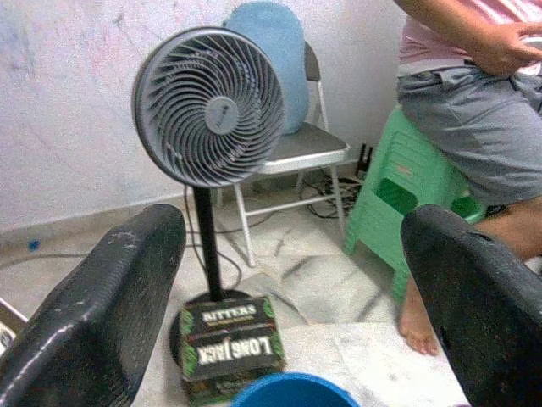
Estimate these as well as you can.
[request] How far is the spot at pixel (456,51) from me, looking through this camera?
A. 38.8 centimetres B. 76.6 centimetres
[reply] B
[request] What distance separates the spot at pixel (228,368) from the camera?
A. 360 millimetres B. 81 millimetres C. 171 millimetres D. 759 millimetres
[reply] D
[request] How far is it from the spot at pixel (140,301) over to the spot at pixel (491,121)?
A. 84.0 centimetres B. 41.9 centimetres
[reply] A
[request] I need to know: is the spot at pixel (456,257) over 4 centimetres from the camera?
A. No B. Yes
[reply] B
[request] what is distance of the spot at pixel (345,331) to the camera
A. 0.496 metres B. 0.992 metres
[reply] B
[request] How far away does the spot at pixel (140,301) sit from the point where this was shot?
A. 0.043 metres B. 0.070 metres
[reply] B
